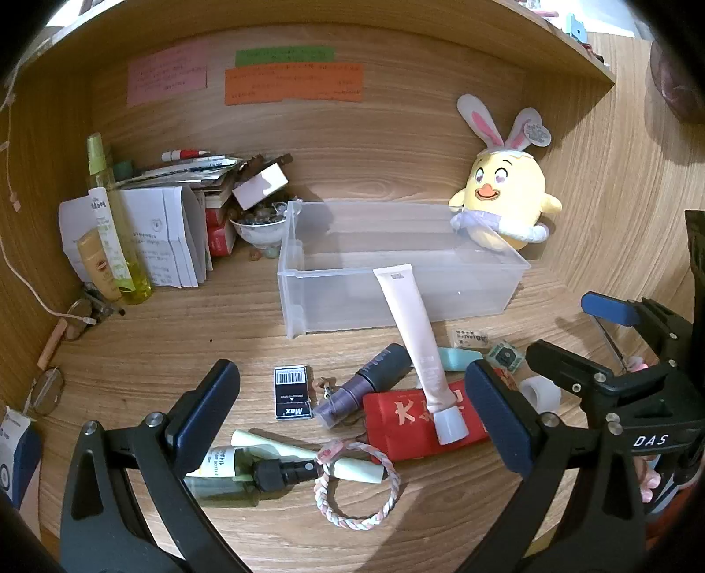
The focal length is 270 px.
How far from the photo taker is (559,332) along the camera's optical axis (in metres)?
0.272

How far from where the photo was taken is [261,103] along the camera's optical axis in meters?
0.322

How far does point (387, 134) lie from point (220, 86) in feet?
0.919

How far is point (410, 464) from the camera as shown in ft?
0.530

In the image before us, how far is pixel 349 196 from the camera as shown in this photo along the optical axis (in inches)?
17.53

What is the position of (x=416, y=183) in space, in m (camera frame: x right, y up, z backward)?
(0.115, 0.183, -0.453)

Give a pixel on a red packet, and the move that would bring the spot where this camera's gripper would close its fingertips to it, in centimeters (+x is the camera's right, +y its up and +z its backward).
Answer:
[406, 432], offset (3.8, -6.8, -3.5)

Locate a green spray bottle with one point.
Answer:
(234,478)

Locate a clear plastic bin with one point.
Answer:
(344, 299)

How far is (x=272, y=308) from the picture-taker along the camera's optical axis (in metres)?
0.288

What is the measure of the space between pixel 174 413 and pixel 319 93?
0.421 meters

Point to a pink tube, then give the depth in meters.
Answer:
(414, 348), 0.181 meters

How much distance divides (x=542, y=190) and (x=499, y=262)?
0.543ft

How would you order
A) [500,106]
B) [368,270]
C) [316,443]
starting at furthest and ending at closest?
[500,106]
[368,270]
[316,443]

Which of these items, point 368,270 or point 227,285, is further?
point 227,285

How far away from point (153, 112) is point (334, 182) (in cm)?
33.7

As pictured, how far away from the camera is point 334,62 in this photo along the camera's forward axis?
0.302 metres

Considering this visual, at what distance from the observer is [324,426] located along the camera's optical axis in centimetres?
18.5

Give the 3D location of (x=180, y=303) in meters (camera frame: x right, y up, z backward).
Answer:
(-0.207, -0.022, -0.280)

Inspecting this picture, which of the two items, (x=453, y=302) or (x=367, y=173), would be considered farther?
(x=367, y=173)

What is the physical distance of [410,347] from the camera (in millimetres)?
182

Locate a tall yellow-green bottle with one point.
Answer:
[110,228]

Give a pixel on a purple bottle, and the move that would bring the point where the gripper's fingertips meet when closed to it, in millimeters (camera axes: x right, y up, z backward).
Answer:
[366, 388], offset (11, -43, -63)
